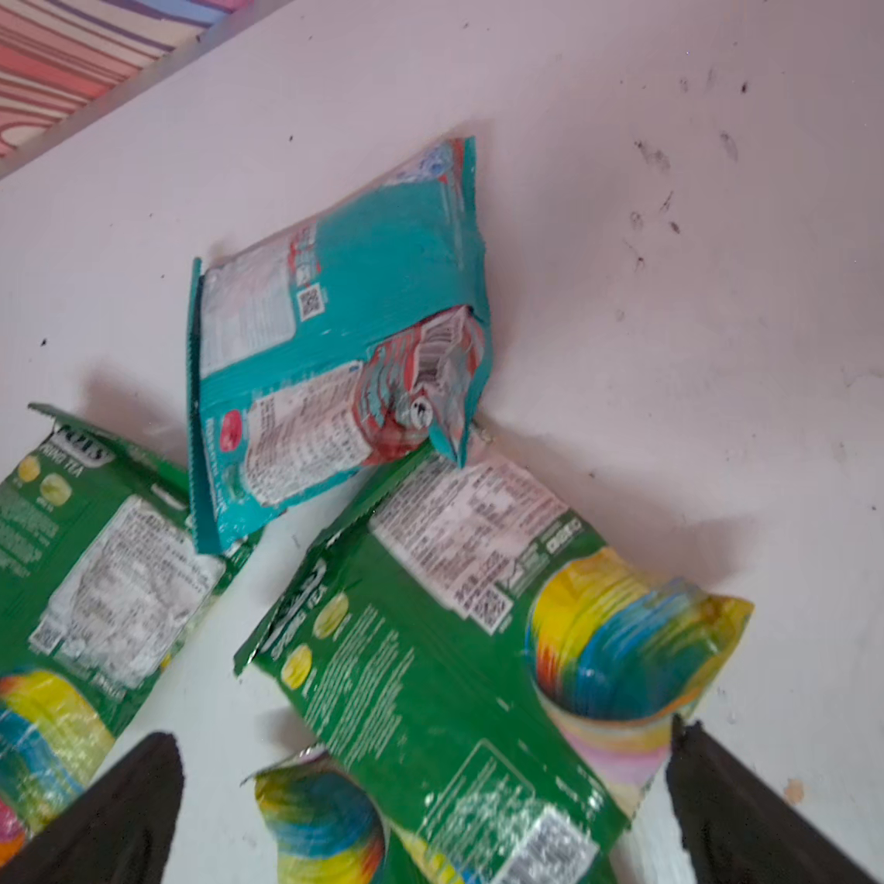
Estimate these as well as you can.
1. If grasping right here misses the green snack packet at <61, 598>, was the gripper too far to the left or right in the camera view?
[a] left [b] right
[b] right
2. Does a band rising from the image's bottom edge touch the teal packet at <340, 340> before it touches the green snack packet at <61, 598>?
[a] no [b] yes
[a] no
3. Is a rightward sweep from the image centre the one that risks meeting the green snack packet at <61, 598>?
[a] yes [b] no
[b] no
